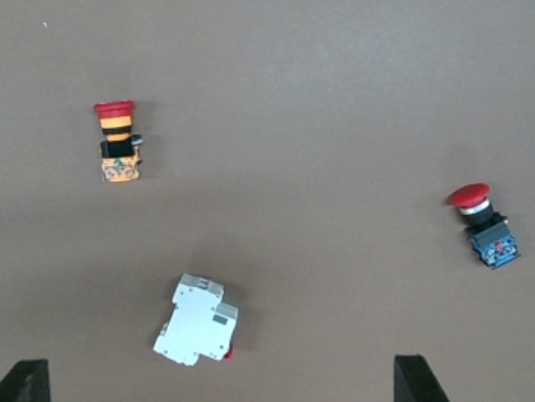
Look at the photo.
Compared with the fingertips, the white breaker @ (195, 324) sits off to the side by 48 millimeters to the left.
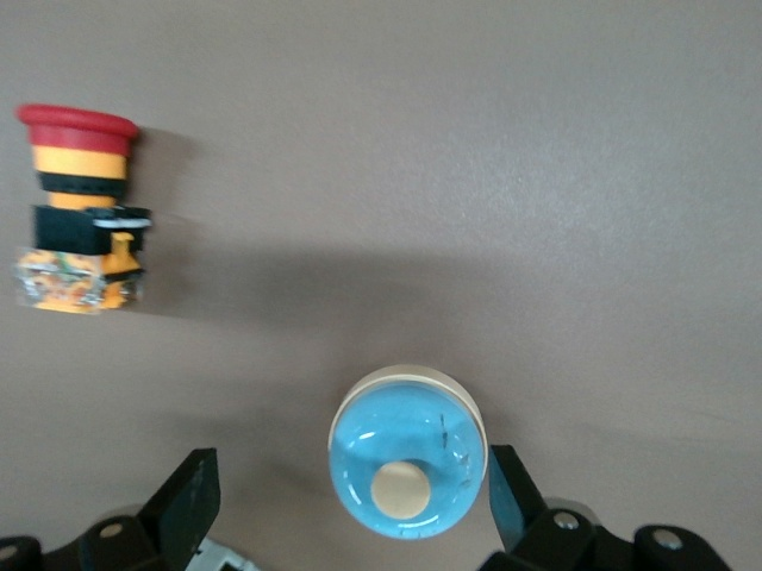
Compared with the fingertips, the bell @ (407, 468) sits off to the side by 19 millimeters to the right.
